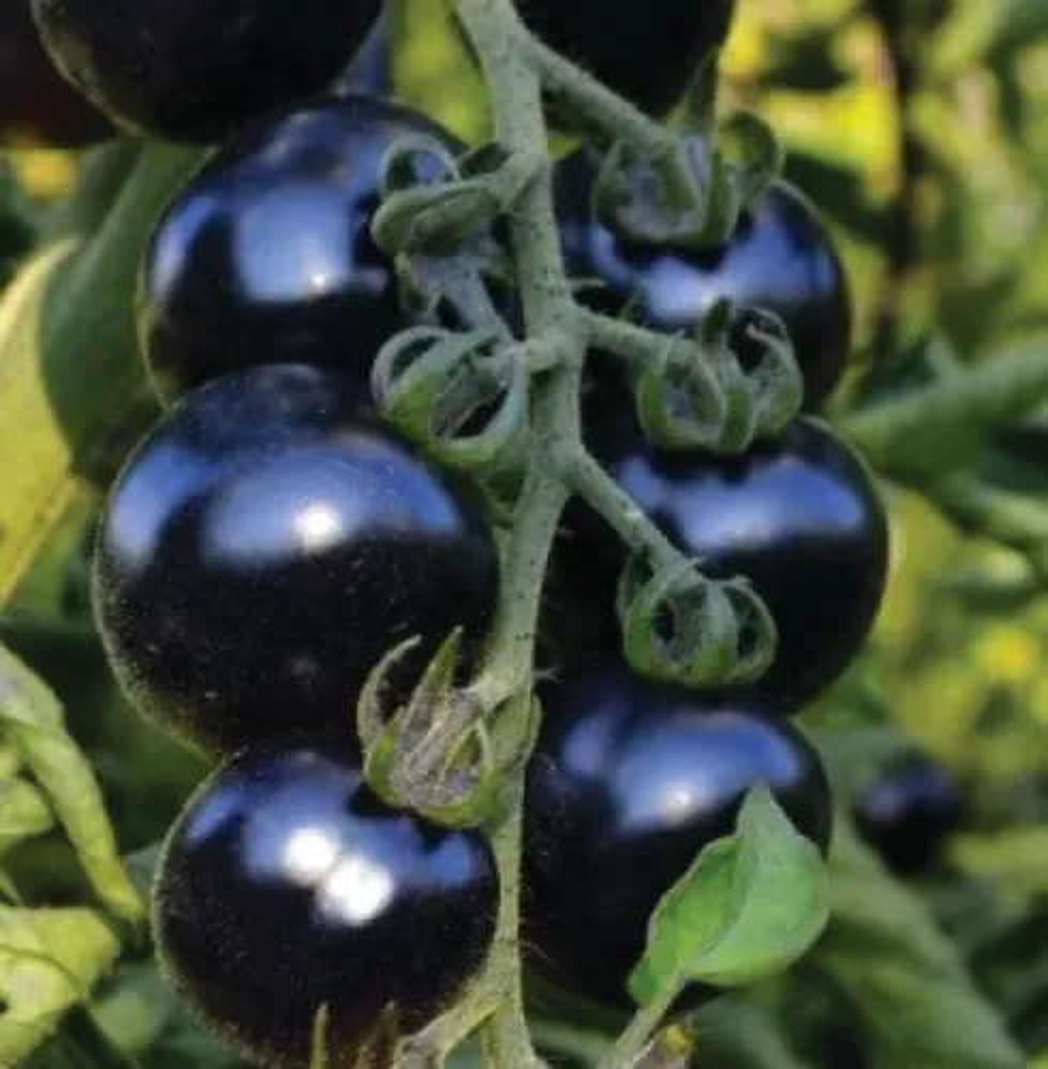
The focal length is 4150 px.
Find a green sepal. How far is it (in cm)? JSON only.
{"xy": [696, 623], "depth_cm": 41.9}
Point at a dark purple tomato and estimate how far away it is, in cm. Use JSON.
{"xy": [279, 559], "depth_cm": 40.3}
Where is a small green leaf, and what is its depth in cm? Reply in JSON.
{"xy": [738, 907], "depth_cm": 39.6}
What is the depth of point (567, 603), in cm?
43.4
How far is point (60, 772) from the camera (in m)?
0.439
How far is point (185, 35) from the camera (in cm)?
45.9
